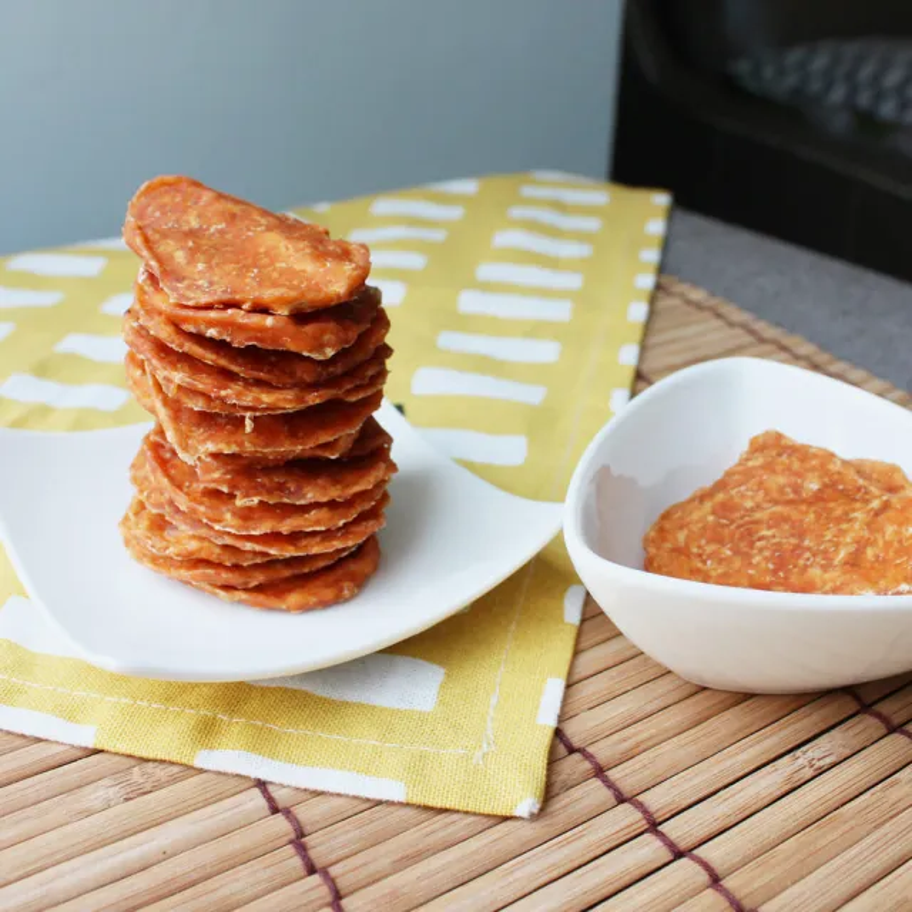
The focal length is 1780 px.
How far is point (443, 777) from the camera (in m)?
0.40
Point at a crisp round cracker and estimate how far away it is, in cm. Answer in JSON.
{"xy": [244, 389], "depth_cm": 40.1}
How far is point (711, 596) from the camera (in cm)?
37.9
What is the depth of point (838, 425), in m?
0.47
